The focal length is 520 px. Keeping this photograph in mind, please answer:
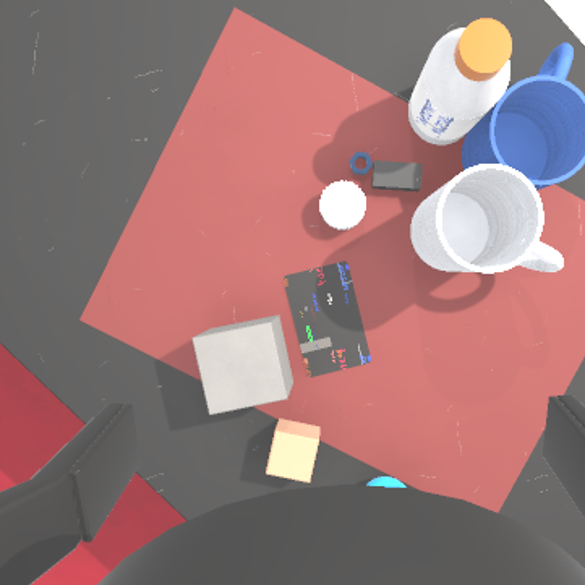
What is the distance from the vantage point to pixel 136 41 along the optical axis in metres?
0.422

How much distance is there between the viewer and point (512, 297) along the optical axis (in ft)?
1.332

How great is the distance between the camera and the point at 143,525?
91.0 cm

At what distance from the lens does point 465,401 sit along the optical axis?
413mm

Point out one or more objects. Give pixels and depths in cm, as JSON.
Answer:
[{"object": "cap", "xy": [342, 204], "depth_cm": 39.3}, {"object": "nut", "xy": [360, 156], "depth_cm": 40.4}, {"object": "cube", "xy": [243, 365], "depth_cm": 37.0}, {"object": "bottle", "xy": [461, 81], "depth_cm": 30.3}, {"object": "block", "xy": [294, 451], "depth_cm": 39.2}, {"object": "mug", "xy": [483, 224], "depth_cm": 40.1}]

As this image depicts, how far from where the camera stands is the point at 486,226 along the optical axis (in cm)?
40.1

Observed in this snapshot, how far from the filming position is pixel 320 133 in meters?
0.413

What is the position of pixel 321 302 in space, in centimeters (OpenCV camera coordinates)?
(2.5, 0.8, 41.9)

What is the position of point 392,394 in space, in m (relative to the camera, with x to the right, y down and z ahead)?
(0.084, 0.085, 0.418)

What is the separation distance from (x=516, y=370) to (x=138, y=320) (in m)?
0.312

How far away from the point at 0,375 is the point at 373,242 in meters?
0.801

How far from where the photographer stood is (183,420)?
0.434 metres

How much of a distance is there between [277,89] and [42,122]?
0.185m

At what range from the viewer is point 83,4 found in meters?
0.424
